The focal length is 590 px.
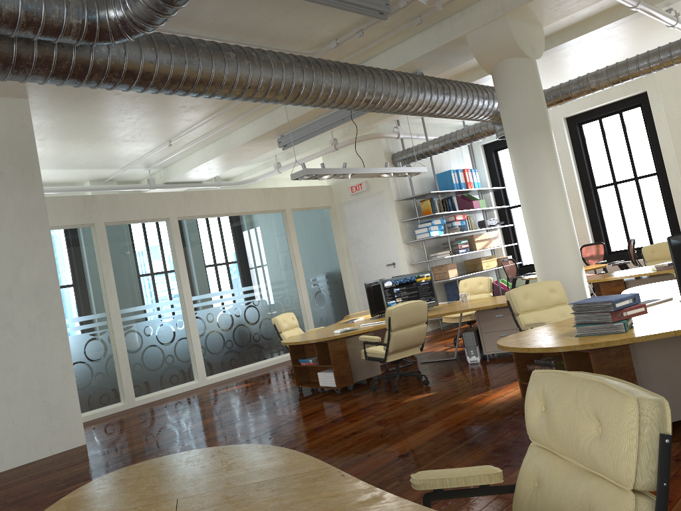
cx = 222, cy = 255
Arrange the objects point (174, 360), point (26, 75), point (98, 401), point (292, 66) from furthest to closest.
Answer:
1. point (174, 360)
2. point (98, 401)
3. point (292, 66)
4. point (26, 75)

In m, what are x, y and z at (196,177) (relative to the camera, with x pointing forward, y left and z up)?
(12.95, 0.57, 1.70)

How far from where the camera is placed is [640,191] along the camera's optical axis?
1221cm

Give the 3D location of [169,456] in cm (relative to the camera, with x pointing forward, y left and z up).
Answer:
(298, 27, -101)

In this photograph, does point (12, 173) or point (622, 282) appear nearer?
point (12, 173)

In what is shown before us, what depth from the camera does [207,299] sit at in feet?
35.5

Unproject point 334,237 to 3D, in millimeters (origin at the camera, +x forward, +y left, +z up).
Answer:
(13257, -2521, 396)

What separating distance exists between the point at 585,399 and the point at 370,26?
6353 mm

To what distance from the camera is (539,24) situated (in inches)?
296

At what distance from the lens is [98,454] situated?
21.7 ft

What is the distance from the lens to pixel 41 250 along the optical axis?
7.37m

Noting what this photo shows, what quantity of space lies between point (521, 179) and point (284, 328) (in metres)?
4.05

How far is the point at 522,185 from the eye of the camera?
7.31m

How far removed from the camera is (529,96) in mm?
7194

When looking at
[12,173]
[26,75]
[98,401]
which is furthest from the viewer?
[98,401]

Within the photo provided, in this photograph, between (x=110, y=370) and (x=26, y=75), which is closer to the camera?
(x=26, y=75)

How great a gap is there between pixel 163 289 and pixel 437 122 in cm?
754

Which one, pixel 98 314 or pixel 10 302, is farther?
pixel 98 314

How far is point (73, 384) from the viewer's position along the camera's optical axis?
733cm

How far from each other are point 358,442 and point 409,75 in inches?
178

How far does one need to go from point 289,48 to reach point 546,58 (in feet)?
17.5

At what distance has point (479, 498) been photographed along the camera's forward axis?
11.7ft

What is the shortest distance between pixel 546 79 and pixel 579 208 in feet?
10.4
